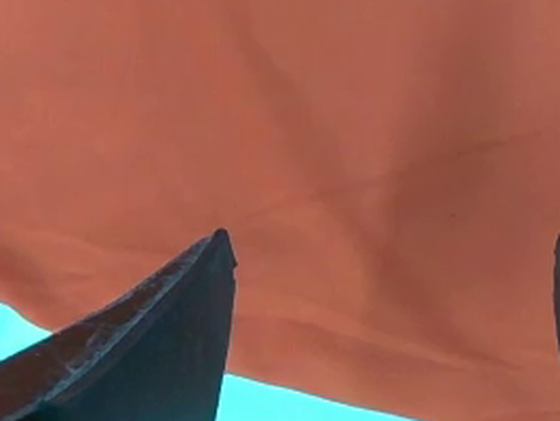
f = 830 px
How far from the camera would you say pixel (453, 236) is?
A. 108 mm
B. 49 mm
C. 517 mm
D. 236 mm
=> D.
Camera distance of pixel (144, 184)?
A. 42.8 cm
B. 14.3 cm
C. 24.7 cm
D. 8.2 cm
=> C.
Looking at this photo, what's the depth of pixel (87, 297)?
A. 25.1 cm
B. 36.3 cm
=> A.
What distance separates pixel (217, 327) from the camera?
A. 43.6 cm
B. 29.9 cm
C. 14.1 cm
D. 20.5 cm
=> C.
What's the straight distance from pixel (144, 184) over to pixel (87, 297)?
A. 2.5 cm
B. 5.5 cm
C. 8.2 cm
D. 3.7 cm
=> D.
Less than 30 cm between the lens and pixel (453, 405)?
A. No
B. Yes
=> B.
